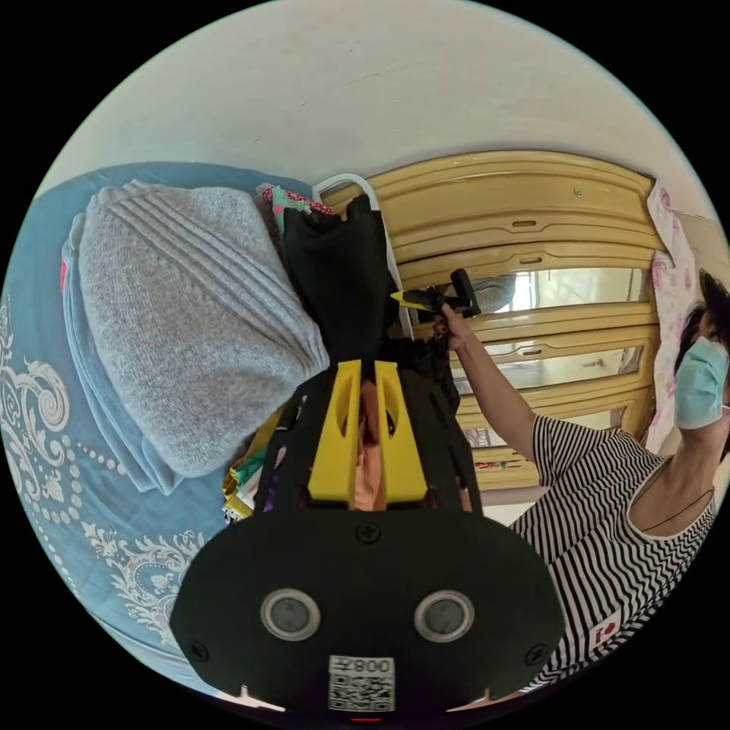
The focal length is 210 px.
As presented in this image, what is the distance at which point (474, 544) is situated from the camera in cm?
4.1

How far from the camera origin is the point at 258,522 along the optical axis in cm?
4.7

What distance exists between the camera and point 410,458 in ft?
0.24

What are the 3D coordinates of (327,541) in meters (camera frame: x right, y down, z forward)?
(-0.011, 0.044, 0.044)

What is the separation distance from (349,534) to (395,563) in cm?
1.4

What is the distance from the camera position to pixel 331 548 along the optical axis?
1.68 inches

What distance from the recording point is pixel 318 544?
0.142 feet

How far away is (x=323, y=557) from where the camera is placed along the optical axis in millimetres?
41

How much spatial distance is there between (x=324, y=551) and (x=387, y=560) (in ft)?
0.05

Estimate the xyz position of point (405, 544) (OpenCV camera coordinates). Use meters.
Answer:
(0.009, 0.044, 0.044)

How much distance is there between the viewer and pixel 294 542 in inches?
1.70

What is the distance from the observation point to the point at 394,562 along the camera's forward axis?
1.57 inches
